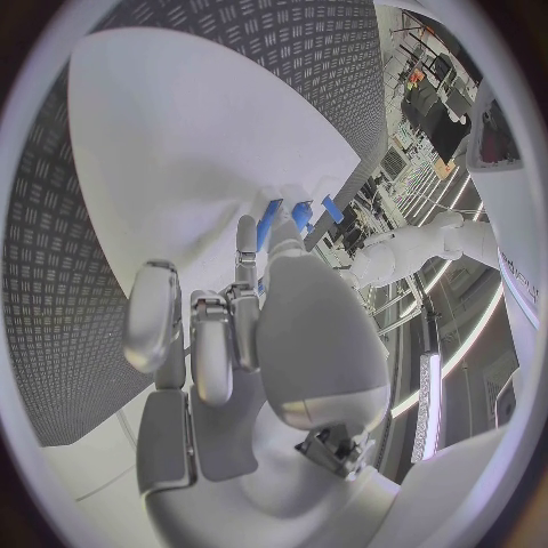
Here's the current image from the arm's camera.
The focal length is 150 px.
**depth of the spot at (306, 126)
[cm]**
9.9 cm.

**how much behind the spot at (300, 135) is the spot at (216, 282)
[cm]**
8.7 cm.

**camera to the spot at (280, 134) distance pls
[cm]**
8.9 cm.

